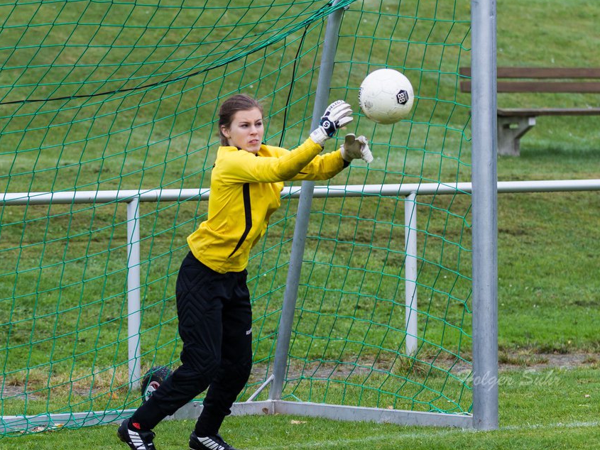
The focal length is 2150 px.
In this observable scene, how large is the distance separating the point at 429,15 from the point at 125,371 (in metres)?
24.8

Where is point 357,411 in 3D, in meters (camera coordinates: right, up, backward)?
(0.31, -0.99, -11.46)

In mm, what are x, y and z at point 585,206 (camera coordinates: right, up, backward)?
(2984, 197, -22542)

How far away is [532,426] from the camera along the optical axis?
10.3m

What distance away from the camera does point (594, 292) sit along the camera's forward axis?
18.7 m

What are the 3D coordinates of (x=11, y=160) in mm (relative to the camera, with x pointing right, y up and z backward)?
(-3384, 753, -25192)

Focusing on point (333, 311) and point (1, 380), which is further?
point (333, 311)

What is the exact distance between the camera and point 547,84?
29.9 m

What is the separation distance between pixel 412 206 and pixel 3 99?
14774 millimetres

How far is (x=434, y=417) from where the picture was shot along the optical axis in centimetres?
1073

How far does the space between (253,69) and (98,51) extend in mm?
3373

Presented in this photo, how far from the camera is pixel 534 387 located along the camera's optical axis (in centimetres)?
1289

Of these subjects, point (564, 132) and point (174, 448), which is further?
point (564, 132)

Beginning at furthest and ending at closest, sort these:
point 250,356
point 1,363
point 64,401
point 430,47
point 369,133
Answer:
point 430,47 → point 369,133 → point 1,363 → point 64,401 → point 250,356

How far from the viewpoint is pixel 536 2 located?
148 ft

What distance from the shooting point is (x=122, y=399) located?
12874 millimetres

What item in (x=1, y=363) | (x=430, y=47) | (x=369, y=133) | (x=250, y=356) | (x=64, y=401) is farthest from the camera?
(x=430, y=47)

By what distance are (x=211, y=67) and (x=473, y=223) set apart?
1.91 metres

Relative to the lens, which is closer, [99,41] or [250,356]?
[250,356]

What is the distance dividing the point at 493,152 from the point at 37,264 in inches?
366

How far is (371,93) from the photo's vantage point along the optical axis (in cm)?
939

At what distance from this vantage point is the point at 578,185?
48.3ft

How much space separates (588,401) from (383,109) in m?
3.06
